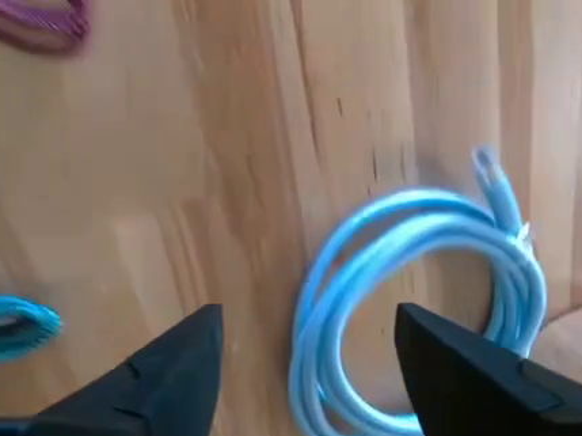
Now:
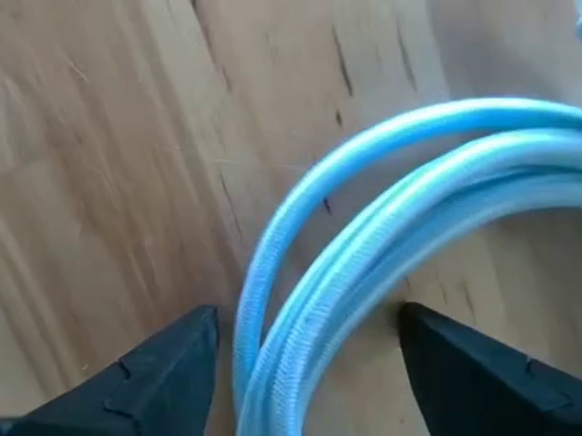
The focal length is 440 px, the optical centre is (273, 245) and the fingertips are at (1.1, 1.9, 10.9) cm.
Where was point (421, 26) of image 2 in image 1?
[411, 147]
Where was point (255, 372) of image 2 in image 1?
[310, 319]
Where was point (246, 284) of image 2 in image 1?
[311, 272]
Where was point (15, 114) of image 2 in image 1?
[209, 170]
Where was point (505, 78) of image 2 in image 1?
[442, 178]
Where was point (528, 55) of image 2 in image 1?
[452, 170]
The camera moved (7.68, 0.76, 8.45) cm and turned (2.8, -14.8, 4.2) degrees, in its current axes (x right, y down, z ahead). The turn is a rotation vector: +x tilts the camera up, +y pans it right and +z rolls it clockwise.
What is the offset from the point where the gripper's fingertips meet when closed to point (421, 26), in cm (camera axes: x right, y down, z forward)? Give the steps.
Match in image 1: (411, 147)
Lens distortion: small
With the camera's turn undone = (411, 147) rotated by (-2.8, 14.8, -4.2) degrees = (540, 143)
Disparity in x = 540 - 421 = 119 px
Pixels from centre = 540 - 273 = 267 px
Depth = (focal length * move right - pixels from centre * move ahead) / disparity = (440 * 7.68 - 267 * 8.45) / 119 = (3379.2 - 2256.15) / 119 = 1123.05 / 119 = 9.4 cm
Right of the camera = (x - centre x) * depth / focal length = (421 - 273) * 9.4 / 440 = 3.2 cm
Down from the camera = (y - centre y) * depth / focal length = (26 - 245) * 9.4 / 440 = -4.7 cm
From the fingertips = (right, down, depth) - fingertips = (3.2, -4.7, 9.4) - (1.1, 1.9, 10.9) = (2.1, -6.6, -1.5) cm
Would the fingertips close on that exact spot? no
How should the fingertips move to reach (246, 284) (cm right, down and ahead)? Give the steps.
Match in image 1: (311, 272)
Lens distortion: small
With the camera's turn undone = (311, 272) rotated by (-2.8, 14.8, -4.2) degrees = (434, 289)
Disparity in x = 434 - 246 = 188 px
Pixels from centre = 434 - 273 = 161 px
Depth = (focal length * move right - pixels from centre * move ahead) / disparity = (440 * 7.68 - 161 * 8.45) / 188 = (3379.2 - 1360.45) / 188 = 2018.75 / 188 = 10.7 cm
Right of the camera = (x - centre x) * depth / focal length = (246 - 273) * 10.7 / 440 = -0.7 cm
Down from the camera = (y - centre y) * depth / focal length = (284 - 245) * 10.7 / 440 = 0.9 cm
From the fingertips = (right, down, depth) - fingertips = (-0.7, 0.9, 10.7) - (1.1, 1.9, 10.9) = (-1.8, -1.0, -0.2) cm
Would the fingertips close on that exact spot? yes
